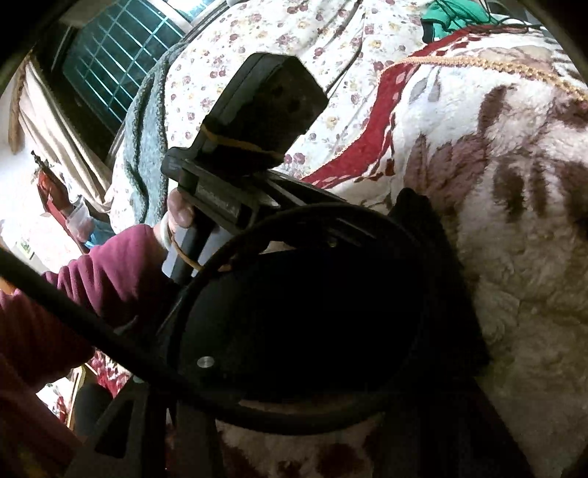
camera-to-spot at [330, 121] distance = 356 millimetres
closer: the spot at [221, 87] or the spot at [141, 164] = the spot at [221, 87]
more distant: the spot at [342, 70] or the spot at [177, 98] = the spot at [177, 98]
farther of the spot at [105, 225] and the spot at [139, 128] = the spot at [105, 225]
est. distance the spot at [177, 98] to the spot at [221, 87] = 167 millimetres
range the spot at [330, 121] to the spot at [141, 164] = 668 millimetres
